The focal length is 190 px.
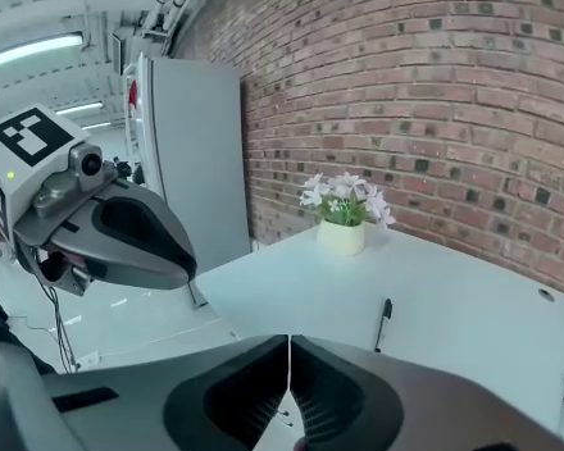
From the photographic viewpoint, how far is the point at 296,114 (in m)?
0.882

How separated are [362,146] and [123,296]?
2.008 meters

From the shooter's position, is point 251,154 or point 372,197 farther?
point 251,154

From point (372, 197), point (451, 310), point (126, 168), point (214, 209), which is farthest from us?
point (126, 168)

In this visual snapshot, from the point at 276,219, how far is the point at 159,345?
1.090m

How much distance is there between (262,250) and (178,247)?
39.0 cm

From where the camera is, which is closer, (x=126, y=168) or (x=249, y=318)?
(x=249, y=318)

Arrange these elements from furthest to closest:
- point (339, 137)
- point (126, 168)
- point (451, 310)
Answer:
1. point (126, 168)
2. point (339, 137)
3. point (451, 310)

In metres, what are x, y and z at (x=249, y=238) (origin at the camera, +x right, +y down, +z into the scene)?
(-0.249, 0.101, 1.454)

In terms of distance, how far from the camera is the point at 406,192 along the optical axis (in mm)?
596

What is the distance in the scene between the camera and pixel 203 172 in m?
1.066

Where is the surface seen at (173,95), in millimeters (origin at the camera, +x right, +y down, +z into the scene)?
(-553, -671, 831)

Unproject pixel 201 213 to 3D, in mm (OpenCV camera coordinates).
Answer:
(-482, -77, 1126)

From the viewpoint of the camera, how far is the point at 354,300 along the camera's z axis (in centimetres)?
33.4

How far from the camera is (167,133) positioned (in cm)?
87.6

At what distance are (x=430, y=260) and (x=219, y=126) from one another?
1.187m

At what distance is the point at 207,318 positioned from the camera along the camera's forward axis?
1186 mm

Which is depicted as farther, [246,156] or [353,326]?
[246,156]

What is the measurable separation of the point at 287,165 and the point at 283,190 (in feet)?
0.471

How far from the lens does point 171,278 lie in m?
0.123

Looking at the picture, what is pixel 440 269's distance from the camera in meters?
0.397

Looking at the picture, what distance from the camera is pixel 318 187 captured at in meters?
0.473

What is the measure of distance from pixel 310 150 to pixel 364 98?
0.333 m
